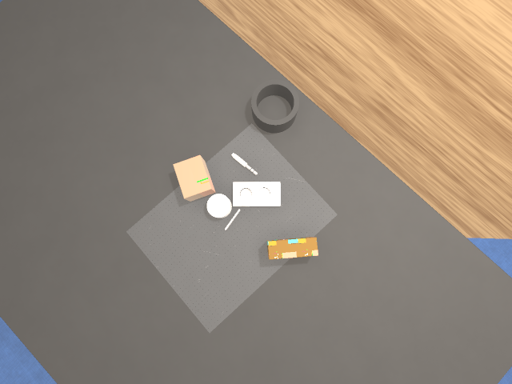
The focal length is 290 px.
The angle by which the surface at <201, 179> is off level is 0°.
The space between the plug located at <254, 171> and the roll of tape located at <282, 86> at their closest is 3 in.
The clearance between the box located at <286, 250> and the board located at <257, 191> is 3 in.
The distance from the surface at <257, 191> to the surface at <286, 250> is 5 in.
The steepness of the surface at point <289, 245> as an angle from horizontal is 0°.
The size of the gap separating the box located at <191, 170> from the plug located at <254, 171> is 2 in.
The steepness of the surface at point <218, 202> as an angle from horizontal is 0°.
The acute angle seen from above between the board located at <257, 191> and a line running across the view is 0°.
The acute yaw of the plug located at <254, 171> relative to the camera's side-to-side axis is 40°.
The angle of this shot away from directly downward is 8°.
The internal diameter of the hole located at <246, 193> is 1 in.
